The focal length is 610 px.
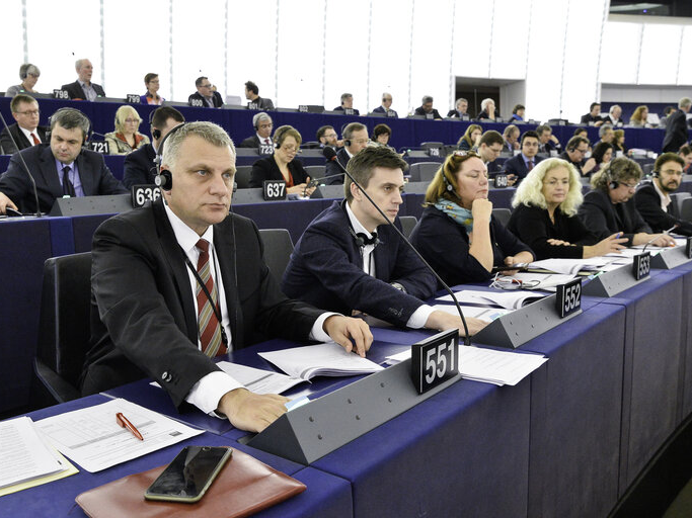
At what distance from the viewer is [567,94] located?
15.6m

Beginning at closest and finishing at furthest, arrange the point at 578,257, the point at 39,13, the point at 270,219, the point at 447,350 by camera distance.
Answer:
the point at 447,350, the point at 578,257, the point at 270,219, the point at 39,13

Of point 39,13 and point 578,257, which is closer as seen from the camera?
point 578,257

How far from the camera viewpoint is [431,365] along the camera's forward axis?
39.5 inches

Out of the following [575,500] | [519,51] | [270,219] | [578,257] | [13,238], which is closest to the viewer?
[575,500]

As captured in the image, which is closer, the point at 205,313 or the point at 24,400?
the point at 205,313

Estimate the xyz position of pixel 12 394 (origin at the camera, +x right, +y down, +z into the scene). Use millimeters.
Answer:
(-1229, 499, 2278)

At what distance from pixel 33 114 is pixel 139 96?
313cm

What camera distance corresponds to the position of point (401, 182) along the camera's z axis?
2.09m

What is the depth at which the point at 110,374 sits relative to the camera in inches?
53.7

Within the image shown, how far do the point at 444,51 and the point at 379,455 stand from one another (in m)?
14.1

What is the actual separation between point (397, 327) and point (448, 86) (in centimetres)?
1328

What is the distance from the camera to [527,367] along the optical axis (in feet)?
3.65

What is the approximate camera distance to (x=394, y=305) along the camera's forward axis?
1.57 meters

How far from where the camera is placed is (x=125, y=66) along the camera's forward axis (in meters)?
9.90

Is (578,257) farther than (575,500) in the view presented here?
Yes

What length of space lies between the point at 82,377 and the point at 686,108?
1075 centimetres

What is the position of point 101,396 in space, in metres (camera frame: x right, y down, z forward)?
(-0.43, 0.24, 1.07)

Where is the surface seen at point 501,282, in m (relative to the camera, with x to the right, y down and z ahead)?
(0.53, 0.08, 2.07)

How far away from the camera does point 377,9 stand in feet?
41.6

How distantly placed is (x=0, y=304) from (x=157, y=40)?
8.92m

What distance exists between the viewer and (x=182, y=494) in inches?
26.1

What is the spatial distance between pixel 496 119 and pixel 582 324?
10533 millimetres
